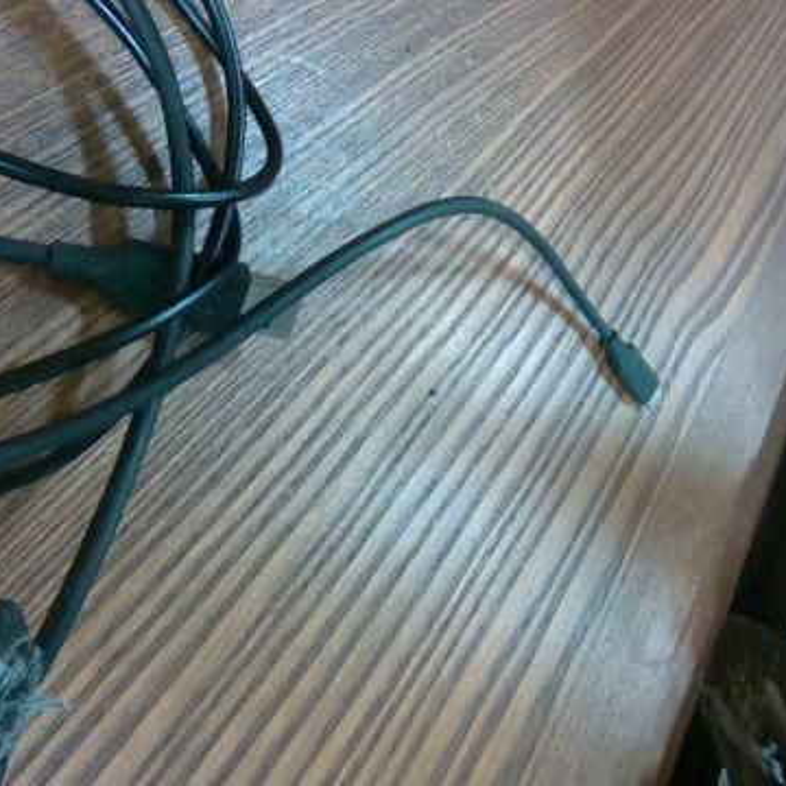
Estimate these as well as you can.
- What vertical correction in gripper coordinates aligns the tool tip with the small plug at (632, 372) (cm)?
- 3.6 cm down
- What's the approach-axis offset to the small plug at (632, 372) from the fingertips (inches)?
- Around 6.6 in
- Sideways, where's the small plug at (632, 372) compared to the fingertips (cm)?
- 9.3 cm to the right
